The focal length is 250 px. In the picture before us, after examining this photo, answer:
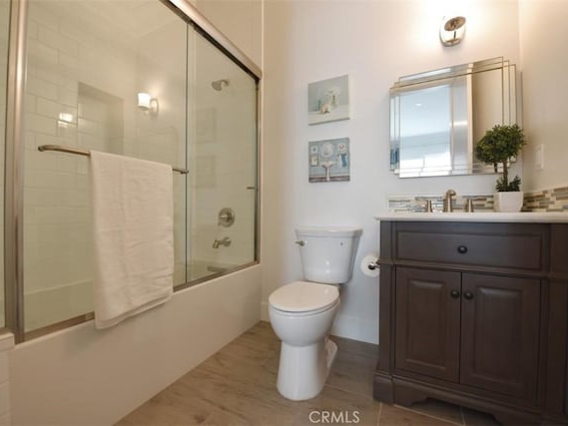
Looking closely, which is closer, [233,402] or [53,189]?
[233,402]

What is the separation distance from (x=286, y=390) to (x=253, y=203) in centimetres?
129

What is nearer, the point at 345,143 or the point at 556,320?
the point at 556,320

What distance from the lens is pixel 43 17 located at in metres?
1.38

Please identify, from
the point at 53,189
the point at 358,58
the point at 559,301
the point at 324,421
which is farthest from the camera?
the point at 358,58

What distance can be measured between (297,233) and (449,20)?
154cm

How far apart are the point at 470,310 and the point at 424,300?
16 cm

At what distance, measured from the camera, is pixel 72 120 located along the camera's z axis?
62.7 inches

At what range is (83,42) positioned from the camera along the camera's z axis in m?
1.65

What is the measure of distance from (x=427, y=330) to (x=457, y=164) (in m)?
0.96

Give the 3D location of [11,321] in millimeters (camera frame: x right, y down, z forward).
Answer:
(-844, 337, 785)

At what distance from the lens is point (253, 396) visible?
119cm

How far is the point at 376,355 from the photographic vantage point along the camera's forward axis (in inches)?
60.5

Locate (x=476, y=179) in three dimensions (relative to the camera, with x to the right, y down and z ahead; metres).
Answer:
(1.10, -0.19, 1.43)

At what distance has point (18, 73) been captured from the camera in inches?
32.8

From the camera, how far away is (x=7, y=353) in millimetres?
749

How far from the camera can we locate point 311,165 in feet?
6.02

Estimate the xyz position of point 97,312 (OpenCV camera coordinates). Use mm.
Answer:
(-697, 373, 946)

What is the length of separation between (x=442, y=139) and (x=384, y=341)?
3.89ft

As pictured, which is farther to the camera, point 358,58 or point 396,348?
point 358,58

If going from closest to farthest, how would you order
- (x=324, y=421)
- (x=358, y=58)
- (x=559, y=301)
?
1. (x=559, y=301)
2. (x=324, y=421)
3. (x=358, y=58)

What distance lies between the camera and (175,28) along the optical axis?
1.60 m

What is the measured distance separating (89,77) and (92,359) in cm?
170
